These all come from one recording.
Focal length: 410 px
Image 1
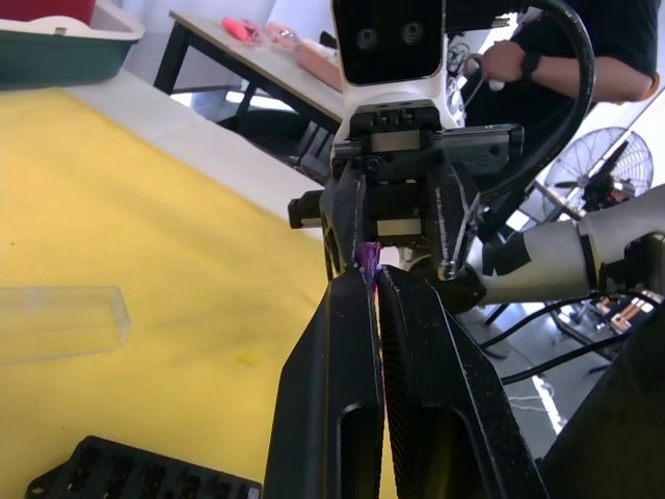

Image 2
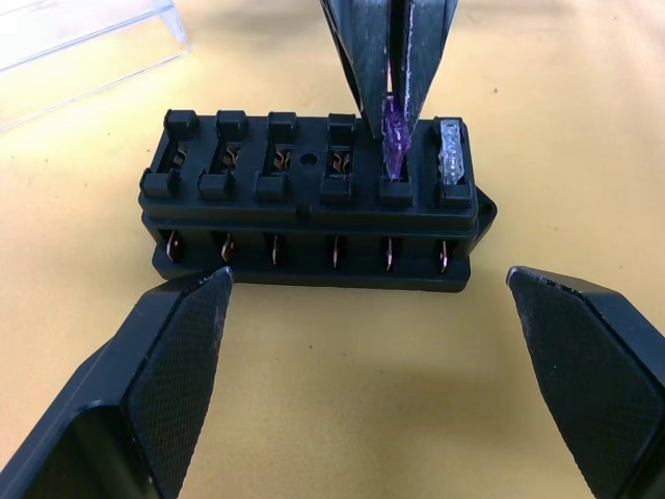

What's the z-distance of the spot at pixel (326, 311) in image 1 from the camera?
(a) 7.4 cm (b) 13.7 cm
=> (a)
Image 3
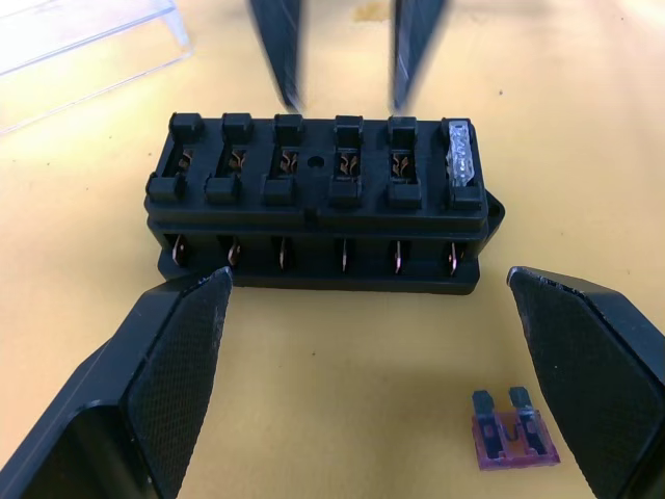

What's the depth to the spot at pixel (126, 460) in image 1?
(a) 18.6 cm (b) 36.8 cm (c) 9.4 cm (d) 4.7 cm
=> (a)
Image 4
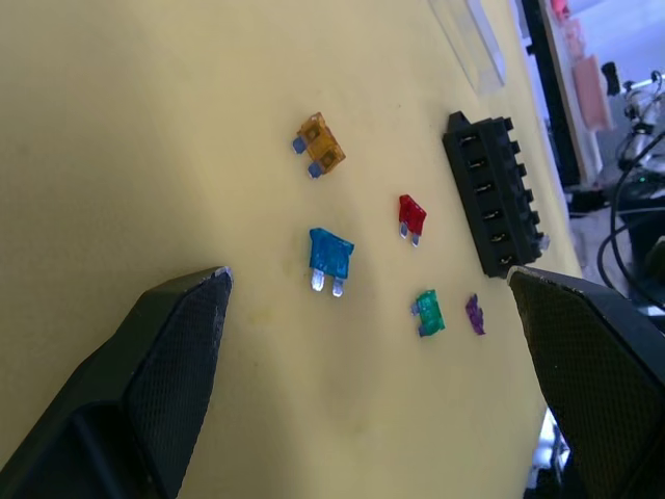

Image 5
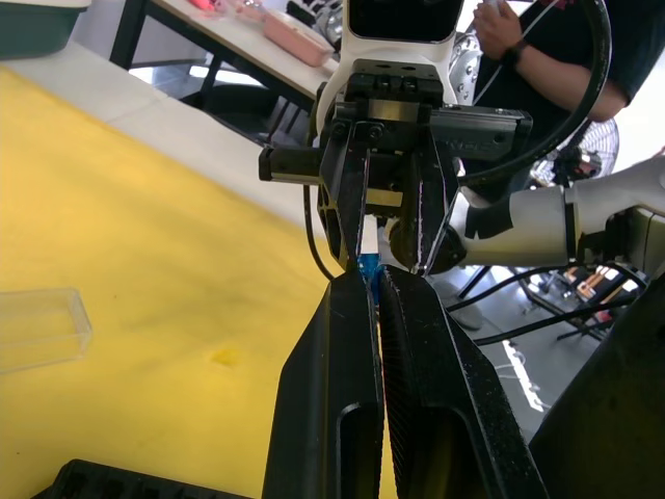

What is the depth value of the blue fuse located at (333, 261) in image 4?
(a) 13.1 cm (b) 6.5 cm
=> (a)
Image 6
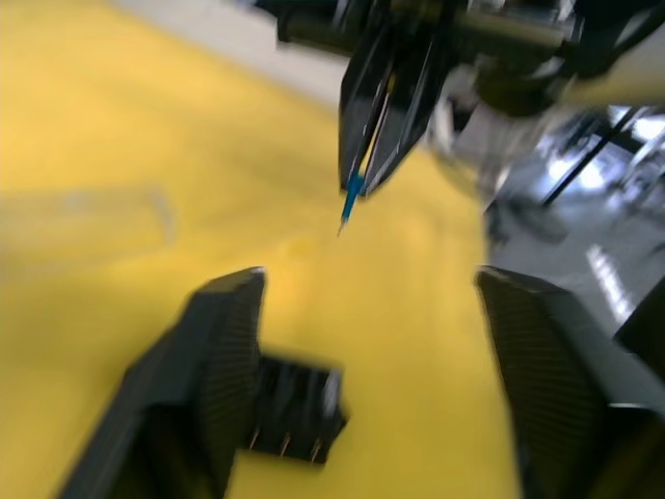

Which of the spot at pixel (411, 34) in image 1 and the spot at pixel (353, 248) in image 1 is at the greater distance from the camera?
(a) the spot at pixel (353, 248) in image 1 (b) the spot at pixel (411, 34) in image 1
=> (b)
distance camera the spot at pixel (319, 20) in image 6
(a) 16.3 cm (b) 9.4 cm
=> (a)
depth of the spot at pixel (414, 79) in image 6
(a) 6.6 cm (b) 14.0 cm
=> (b)
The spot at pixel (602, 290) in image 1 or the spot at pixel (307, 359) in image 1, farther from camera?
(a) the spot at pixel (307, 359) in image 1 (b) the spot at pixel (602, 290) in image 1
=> (b)
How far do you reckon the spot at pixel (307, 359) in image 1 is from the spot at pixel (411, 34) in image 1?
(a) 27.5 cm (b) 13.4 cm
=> (b)
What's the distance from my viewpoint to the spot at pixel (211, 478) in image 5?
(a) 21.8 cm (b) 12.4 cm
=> (a)
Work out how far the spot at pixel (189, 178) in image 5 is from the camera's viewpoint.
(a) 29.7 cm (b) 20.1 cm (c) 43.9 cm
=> (c)
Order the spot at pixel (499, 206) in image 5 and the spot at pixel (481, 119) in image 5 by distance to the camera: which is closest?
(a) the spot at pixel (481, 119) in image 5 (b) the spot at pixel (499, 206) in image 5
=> (a)
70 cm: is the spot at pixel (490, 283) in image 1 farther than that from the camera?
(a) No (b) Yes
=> (a)
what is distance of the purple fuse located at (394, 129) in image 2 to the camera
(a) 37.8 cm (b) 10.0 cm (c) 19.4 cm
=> (b)
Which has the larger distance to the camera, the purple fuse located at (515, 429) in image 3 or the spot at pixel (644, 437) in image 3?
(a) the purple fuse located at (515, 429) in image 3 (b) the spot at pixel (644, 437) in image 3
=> (a)
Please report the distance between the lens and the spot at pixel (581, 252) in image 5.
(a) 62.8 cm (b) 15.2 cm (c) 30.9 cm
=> (c)
